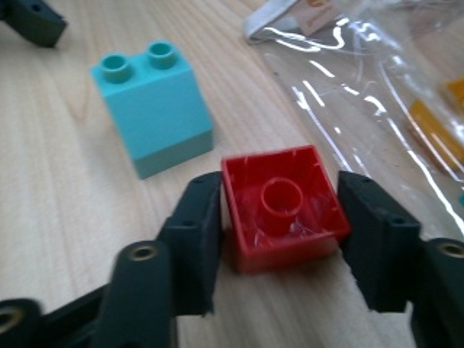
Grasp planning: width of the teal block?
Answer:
3.1 cm
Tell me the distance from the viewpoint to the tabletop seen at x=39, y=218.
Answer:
10.7 cm
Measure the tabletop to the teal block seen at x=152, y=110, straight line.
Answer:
5.3 cm
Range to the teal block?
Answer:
10.8 cm
